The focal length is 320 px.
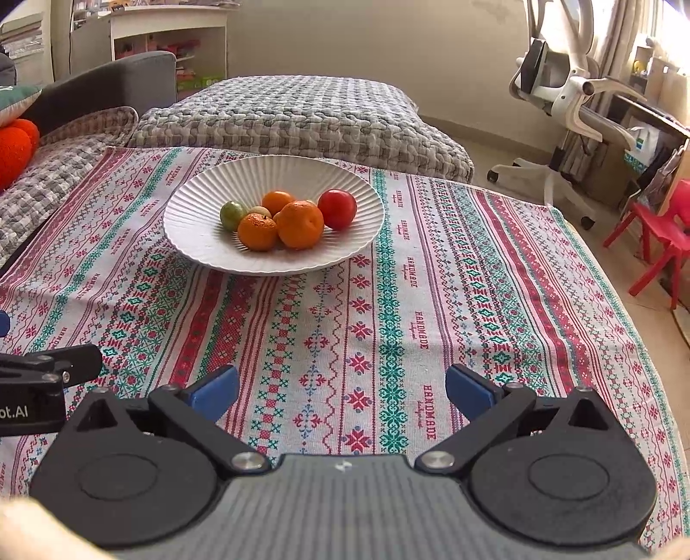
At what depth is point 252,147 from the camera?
1.442 ft

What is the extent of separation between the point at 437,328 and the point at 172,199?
10.76 inches

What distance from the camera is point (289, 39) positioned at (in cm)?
140.8

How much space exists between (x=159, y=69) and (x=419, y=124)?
0.545 metres

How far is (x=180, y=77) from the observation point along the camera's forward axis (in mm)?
1362

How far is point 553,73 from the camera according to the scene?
2.570ft

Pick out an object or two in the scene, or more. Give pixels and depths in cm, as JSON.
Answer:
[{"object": "office chair", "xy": [565, 104], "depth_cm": 74.8}, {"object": "white ribbed plate", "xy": [203, 241], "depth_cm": 25.9}, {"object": "green fruit", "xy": [232, 216], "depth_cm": 27.9}, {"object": "red fruit", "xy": [337, 208], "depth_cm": 28.0}]

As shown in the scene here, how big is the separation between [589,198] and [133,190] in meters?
2.099

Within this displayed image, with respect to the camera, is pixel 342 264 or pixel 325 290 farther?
pixel 342 264

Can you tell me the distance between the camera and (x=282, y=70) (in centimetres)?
154.8

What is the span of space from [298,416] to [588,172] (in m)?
2.063

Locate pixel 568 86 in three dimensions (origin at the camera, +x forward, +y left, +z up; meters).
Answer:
(0.716, -0.775, 0.706)

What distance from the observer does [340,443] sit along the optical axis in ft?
0.576

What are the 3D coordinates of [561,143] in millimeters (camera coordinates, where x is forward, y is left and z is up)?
(1150, -1057, 720)

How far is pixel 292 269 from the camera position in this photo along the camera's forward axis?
222 mm

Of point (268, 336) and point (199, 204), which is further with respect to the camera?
point (199, 204)

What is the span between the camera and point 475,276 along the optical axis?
30.1 cm
